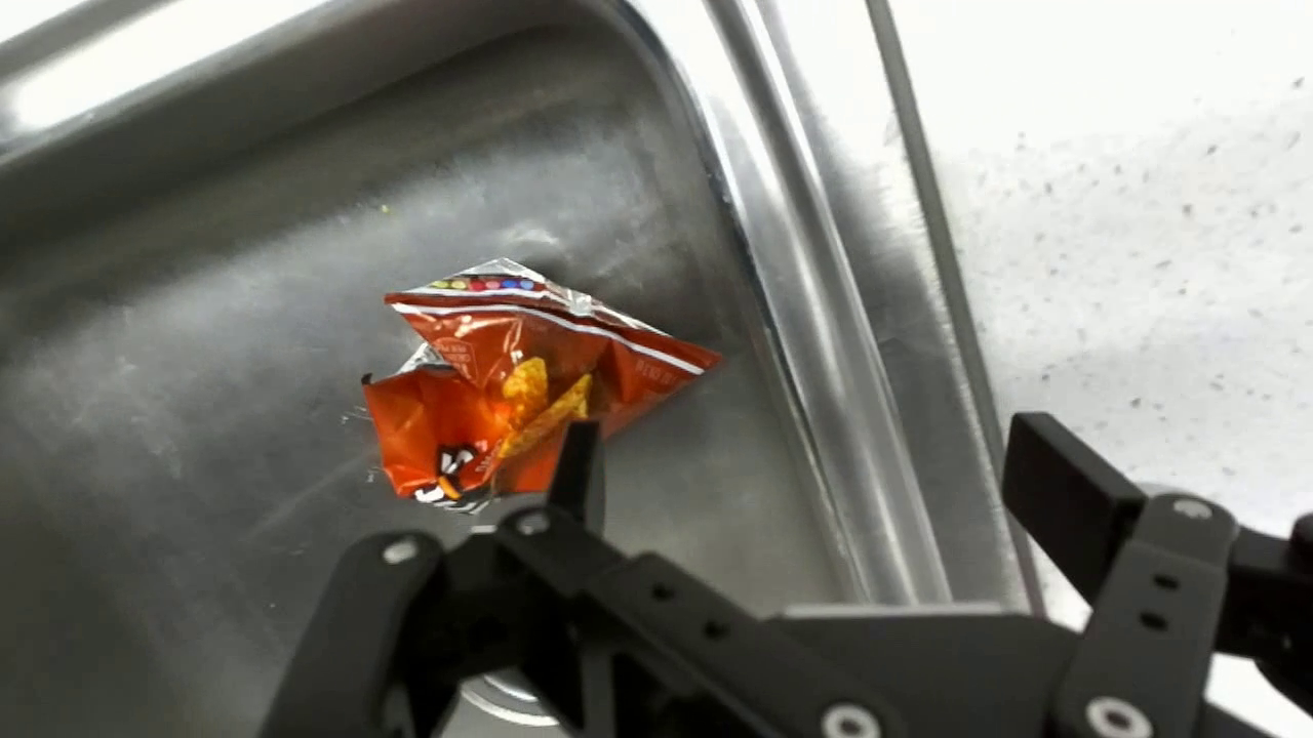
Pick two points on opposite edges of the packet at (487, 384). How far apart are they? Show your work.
Real size ≈ 11.9 cm
Edge pixels: (373, 422), (656, 329)
Size in pixels = √((656 − 373)² + (422 − 329)²) = 298 px
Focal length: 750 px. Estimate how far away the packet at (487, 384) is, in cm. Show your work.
Depth = focal length × real size / size in pixels = 750 × 11.9 / 298 = 29.9 cm
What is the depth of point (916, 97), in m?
0.188
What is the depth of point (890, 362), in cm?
21.0
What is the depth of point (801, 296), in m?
0.206
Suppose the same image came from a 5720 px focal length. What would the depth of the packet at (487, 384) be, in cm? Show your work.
Depth = focal length × real size / size in pixels = 5720 × 11.9 / 298 = 228.4 cm
